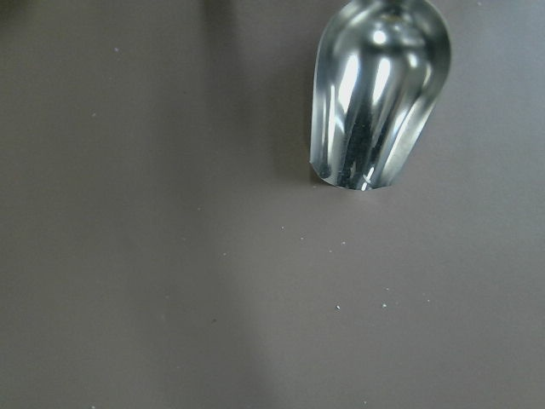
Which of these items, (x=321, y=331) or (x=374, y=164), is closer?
(x=374, y=164)

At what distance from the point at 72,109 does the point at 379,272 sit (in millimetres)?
293

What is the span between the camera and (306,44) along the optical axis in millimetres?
328

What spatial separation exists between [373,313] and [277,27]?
25.5cm

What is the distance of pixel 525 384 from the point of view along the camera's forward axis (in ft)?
1.132

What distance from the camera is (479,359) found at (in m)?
0.343

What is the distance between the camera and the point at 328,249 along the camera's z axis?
1.104 ft

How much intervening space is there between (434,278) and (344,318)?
85mm

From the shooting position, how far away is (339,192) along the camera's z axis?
33.4 centimetres

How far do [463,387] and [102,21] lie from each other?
1.439ft

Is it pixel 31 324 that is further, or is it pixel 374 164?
pixel 31 324

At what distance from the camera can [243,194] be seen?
334 mm

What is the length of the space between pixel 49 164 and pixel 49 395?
20.1 cm

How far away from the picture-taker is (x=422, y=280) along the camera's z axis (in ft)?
1.112

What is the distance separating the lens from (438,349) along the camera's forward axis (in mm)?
342

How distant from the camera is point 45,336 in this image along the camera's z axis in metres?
0.338

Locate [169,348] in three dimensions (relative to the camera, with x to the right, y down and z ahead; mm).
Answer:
(-90, 125, 340)

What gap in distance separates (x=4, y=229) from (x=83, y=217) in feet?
0.222

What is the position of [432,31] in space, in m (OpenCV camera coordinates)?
(0.118, -0.127, 0.292)

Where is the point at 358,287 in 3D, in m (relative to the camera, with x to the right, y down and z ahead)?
(0.073, 0.073, 0.339)
